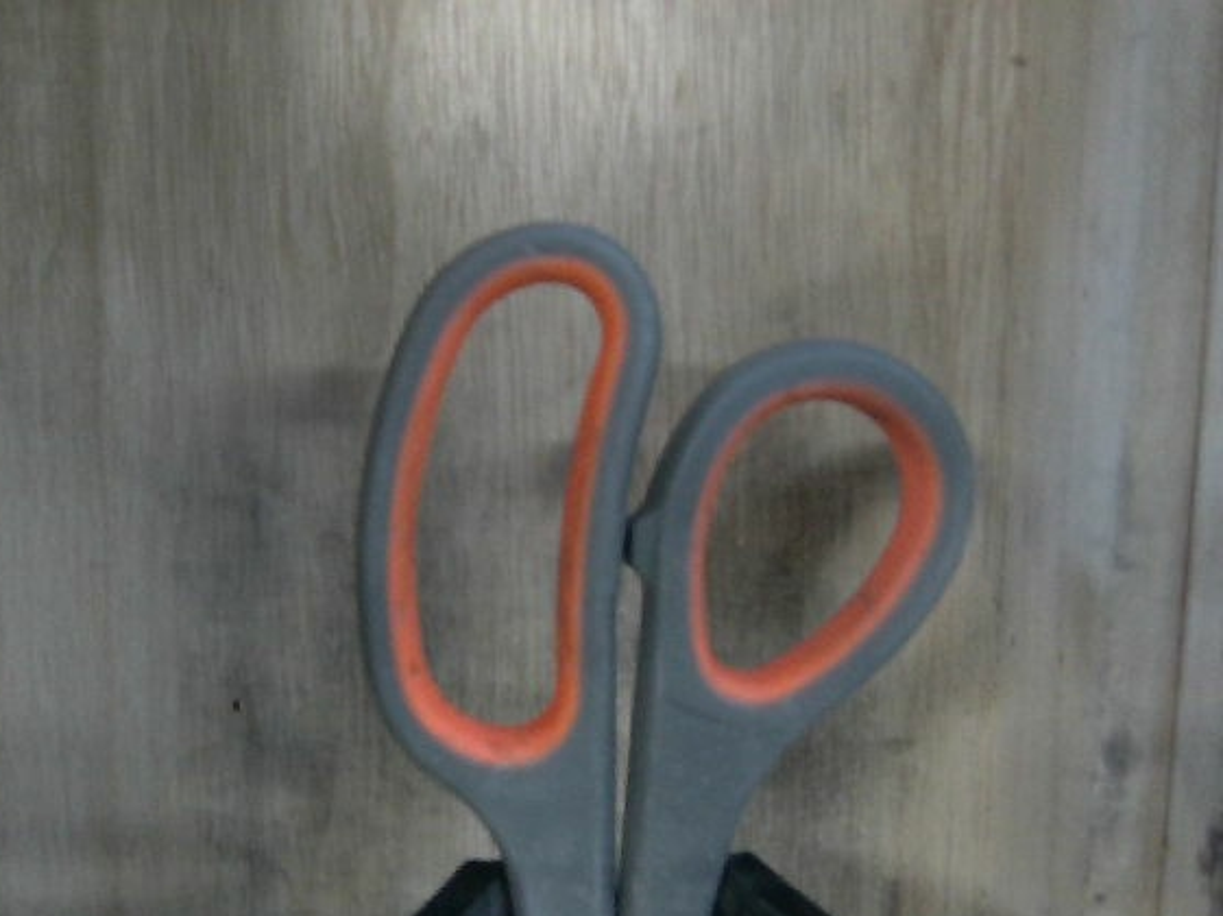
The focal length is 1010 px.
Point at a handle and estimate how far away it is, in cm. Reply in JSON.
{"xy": [537, 779], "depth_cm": 13.6}
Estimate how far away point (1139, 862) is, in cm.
17.3
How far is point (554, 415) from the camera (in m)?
0.171
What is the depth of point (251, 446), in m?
0.176
